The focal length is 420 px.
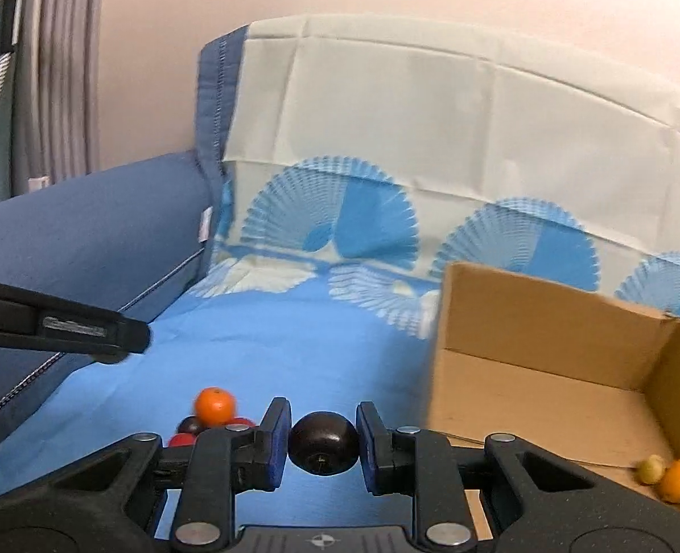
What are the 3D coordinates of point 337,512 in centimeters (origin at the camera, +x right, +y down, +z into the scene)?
(-0.1, 17.8, 28.7)

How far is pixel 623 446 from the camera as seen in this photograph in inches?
12.64

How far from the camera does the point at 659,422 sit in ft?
1.140

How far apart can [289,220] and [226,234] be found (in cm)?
11.0

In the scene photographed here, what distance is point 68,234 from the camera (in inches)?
14.80

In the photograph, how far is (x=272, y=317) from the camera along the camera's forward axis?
1.723 feet

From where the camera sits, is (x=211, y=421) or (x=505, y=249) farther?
(x=505, y=249)

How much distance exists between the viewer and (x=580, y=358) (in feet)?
1.341

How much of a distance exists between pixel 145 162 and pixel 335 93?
317 mm

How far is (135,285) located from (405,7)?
0.674 metres

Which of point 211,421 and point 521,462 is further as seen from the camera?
point 211,421

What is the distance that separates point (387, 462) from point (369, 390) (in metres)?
0.343

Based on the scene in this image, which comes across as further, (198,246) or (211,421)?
(198,246)

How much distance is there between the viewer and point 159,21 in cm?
78.5

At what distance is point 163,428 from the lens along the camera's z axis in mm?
340

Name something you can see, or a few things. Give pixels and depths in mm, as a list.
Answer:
- open cardboard box (556, 384): 410 mm
- dark purple fruit (323, 442): 121 mm

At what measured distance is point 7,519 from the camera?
0.045 metres

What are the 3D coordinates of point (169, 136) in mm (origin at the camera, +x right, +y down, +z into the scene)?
(-384, -327, 885)
